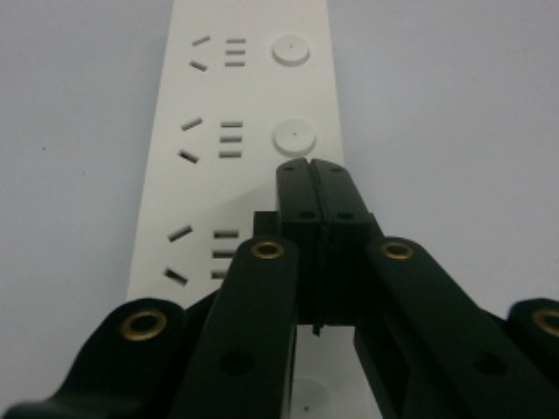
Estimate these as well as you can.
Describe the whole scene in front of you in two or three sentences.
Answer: A white power strip lies on a plain, pale surface, with slotted outlets running along it and round white buttons beside them. My black gripper, with brass-coloured rings at its joints, reaches in from the bottom of the view with its fingers closed together over the strip.
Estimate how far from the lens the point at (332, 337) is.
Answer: 9.0 centimetres
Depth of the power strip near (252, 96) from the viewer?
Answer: 14.1 centimetres
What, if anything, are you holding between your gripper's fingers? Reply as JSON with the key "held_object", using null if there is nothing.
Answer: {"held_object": null}
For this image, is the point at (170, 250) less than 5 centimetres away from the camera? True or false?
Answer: false
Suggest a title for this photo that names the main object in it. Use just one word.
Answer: Sockets
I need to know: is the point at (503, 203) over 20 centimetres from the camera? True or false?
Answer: false
